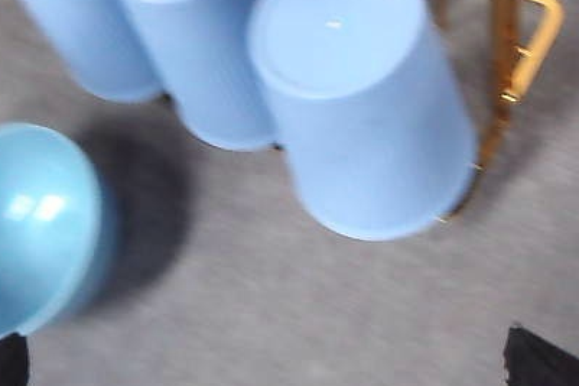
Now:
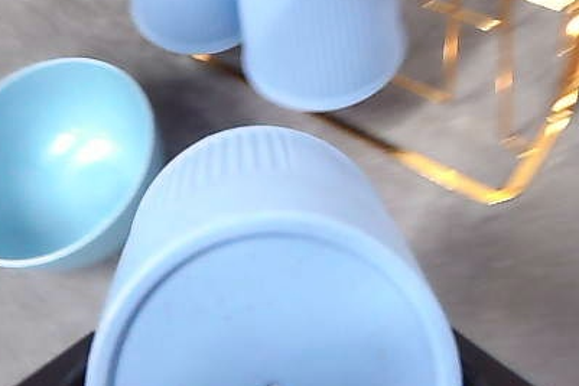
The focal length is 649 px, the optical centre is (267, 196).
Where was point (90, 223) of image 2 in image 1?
[60, 277]
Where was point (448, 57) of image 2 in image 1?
hidden
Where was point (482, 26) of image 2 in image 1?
hidden
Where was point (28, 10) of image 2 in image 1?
out of view
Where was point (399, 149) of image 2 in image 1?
hidden
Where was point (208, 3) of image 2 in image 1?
[131, 60]
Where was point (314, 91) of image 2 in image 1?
[245, 140]
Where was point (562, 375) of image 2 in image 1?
out of view
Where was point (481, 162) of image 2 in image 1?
hidden
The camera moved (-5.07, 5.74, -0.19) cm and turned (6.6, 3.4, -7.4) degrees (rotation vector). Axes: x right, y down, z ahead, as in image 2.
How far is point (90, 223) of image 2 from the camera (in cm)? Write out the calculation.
Match in image 1: (60, 277)
Lens distortion: small
With the camera's turn undone = (60, 277) rotated by (-6.6, -3.4, 7.4) degrees = (-2, 325)
Parallax in y = 325 - 223 = 102 px
Pixels from centre = 325 - 196 = 129 px
Depth = (focal length × move down - pixels from centre × move ahead) / parallax = (649 × 5.74 - 129 × (-0.19)) / 102 = (3725.26 - (-24.51)) / 102 = 3749.77 / 102 = 36.8 cm
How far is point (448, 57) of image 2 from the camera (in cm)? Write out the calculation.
Match in image 1: hidden, so can't triangulate
Depth by eye ≈ 36.2 cm
